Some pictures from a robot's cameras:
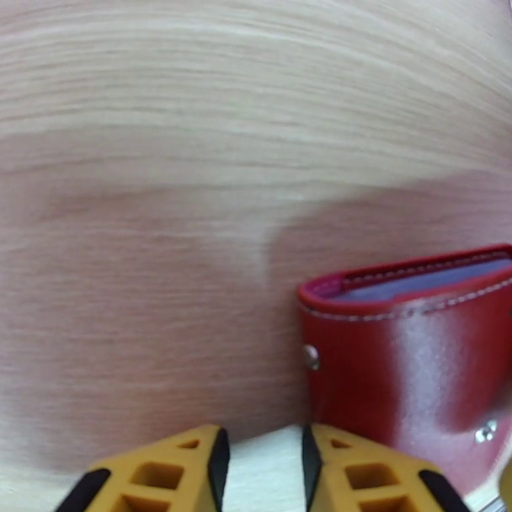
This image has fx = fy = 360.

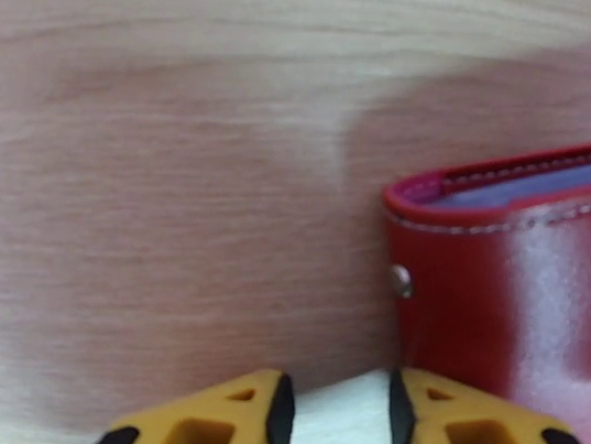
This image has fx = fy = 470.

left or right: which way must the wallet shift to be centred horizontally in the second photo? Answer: left
